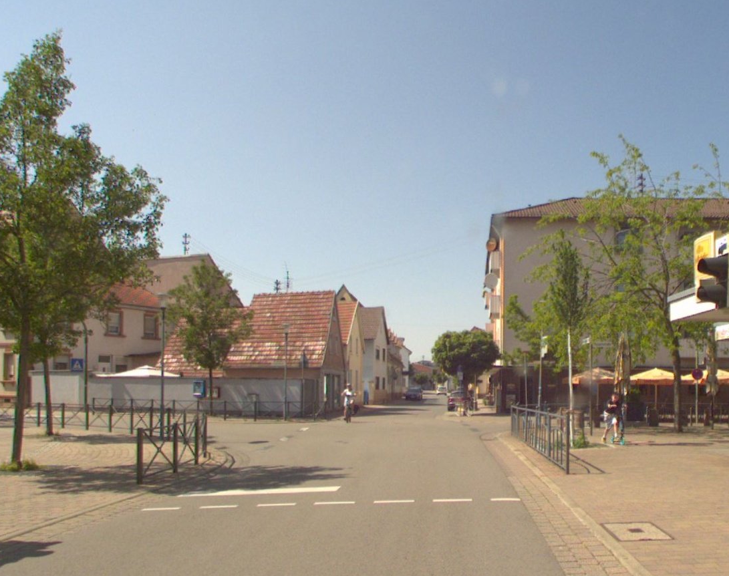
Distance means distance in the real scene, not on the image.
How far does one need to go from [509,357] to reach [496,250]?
17321 mm

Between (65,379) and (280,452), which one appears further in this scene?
(65,379)

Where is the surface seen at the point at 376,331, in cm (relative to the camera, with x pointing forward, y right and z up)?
(5851, 128, -399)

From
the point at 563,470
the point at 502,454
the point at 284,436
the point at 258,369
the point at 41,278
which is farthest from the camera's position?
the point at 258,369

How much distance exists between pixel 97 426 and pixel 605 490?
2498 cm

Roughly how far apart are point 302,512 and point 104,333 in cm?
4320

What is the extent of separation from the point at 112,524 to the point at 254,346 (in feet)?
110

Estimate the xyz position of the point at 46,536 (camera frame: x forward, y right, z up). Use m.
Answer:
(7.19, -3.36, -2.66)

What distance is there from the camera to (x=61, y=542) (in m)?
6.84

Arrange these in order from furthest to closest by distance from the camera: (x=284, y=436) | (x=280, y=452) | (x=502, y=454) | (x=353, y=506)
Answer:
(x=284, y=436)
(x=280, y=452)
(x=502, y=454)
(x=353, y=506)

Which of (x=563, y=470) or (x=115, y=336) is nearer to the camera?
(x=563, y=470)

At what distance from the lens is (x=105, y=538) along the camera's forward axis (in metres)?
6.83

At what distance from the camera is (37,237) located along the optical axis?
12.1 m

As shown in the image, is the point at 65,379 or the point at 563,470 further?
the point at 65,379

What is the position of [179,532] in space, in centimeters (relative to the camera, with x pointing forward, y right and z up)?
(688, -192, -256)

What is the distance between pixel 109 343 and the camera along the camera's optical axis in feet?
156

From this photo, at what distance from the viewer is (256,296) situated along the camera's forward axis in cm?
4431

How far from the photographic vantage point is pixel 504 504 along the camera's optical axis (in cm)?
753

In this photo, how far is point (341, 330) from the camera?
143ft

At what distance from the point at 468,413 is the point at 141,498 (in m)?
29.8

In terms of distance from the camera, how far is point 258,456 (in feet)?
53.0

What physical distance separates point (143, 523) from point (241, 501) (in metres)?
1.48

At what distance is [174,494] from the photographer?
32.5ft
